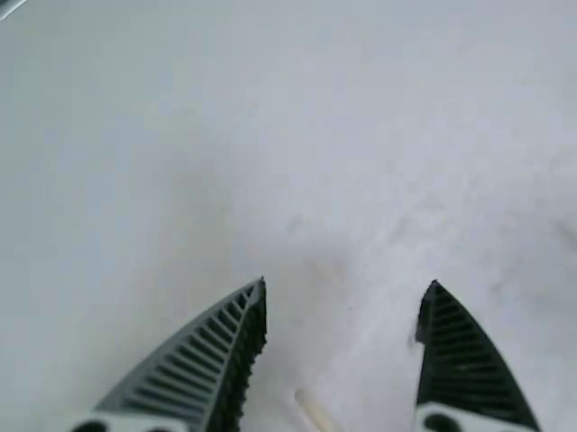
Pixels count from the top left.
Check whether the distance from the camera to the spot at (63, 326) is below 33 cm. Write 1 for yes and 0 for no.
1
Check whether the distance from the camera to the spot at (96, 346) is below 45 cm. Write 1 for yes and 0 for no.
1
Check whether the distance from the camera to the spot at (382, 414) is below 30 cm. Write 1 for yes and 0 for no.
1
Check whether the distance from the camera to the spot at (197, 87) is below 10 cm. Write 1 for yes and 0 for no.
0
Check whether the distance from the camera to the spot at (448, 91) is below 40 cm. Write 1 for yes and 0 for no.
1
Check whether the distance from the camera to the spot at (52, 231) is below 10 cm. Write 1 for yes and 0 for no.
0
